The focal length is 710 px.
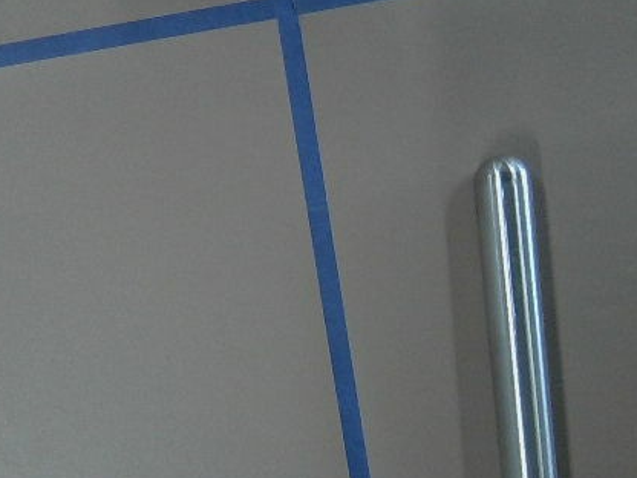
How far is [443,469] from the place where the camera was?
349 millimetres

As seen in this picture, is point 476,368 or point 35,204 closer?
point 35,204

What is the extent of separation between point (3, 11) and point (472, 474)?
0.31 meters

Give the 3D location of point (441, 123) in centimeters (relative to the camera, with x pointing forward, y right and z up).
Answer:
(34.0, 5.6, 5.3)

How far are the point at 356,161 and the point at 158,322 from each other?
120 millimetres

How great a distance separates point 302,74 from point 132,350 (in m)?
0.15

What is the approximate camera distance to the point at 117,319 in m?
0.33

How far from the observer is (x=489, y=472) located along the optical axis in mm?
351

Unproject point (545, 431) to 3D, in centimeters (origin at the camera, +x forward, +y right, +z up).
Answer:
(33.4, 10.4, -8.9)

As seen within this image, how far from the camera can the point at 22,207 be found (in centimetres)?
32.5

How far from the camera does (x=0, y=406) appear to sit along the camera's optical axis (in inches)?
12.97

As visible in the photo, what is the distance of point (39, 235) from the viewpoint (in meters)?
0.33

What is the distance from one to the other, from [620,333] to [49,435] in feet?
0.92

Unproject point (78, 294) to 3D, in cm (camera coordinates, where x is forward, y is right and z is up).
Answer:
(33.0, -11.4, -2.6)

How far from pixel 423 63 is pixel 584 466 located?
0.21m

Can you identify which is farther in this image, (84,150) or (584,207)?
(584,207)

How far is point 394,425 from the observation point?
0.35 metres

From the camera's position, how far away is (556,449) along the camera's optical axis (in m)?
0.35

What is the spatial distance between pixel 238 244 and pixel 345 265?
2.03 inches

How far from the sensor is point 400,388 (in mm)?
345
